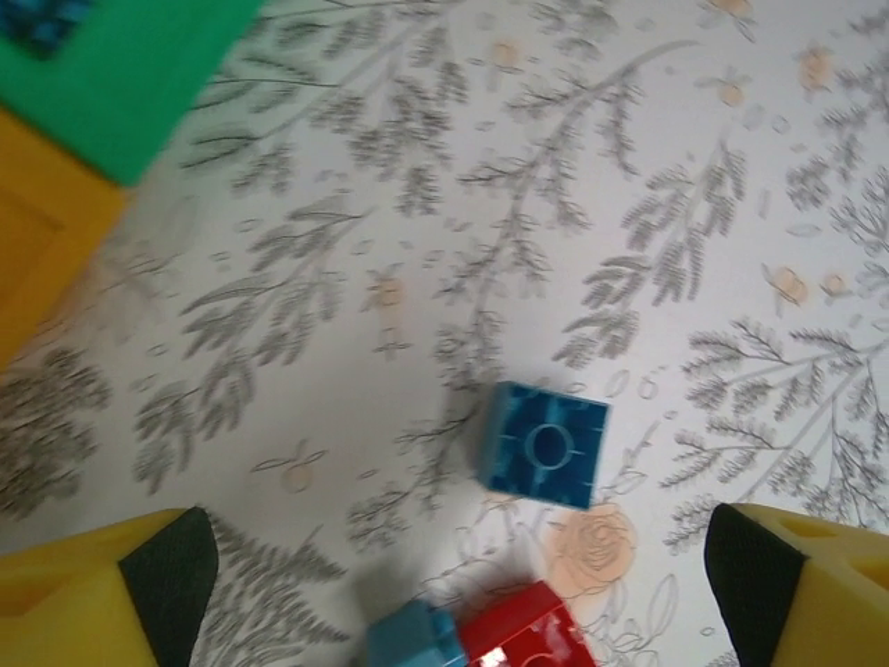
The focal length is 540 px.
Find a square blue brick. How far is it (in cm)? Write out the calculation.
Location: (545, 434)
Opposite edges: (484, 432), (597, 456)
Size in the image = sqrt((597 - 484)**2 + (456 - 432)**2) = 116 px
Real size ~ 3.4 cm
Distance = focal length * real size / size in the image = 540 * 3.4 / 116 = 15.8 cm
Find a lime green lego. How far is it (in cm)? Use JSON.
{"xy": [109, 96], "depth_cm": 13.4}
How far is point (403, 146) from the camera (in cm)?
18.4
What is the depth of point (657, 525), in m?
0.18
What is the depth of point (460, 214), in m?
0.18
